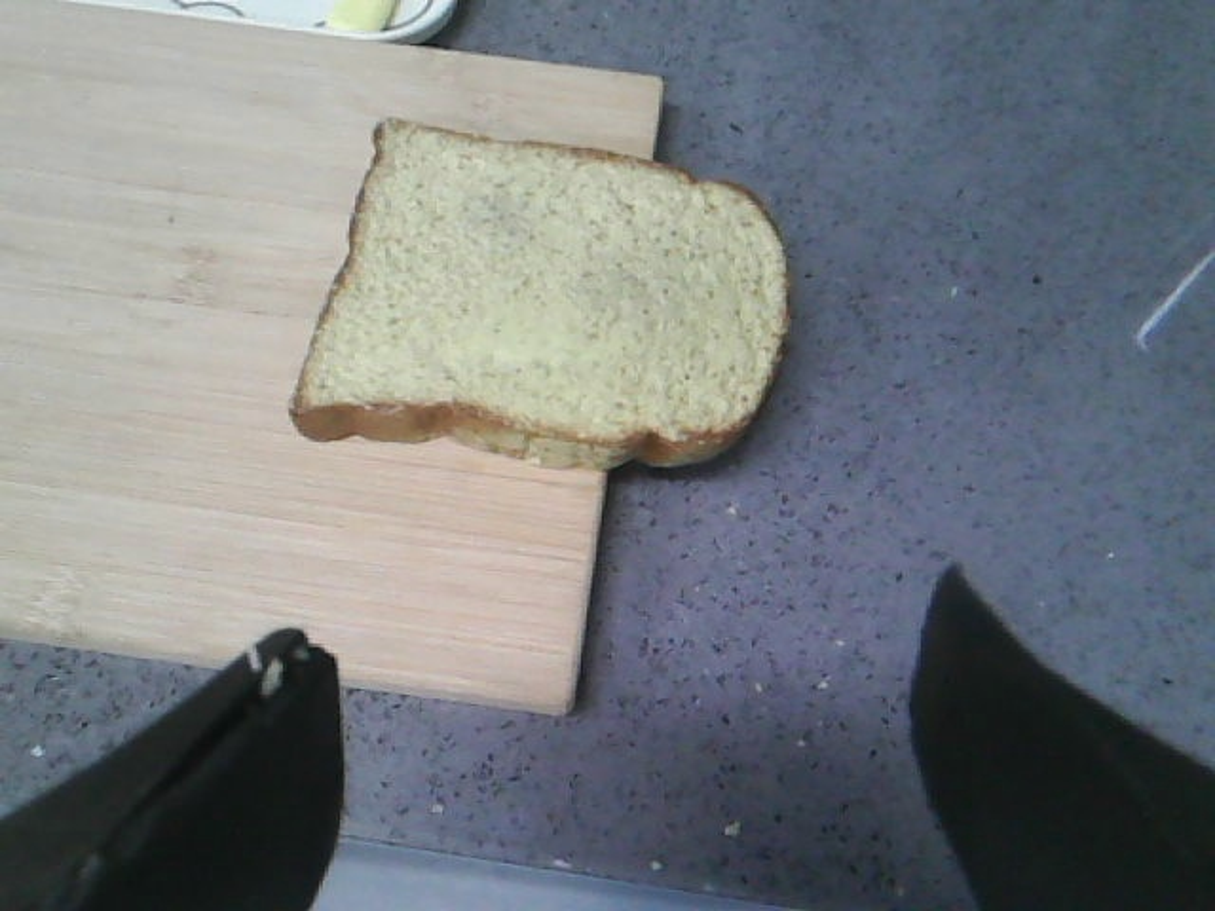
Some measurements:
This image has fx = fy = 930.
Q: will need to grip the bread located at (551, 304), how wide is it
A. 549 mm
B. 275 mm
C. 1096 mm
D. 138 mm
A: D
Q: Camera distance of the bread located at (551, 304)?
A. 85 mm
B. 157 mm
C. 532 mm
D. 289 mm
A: D
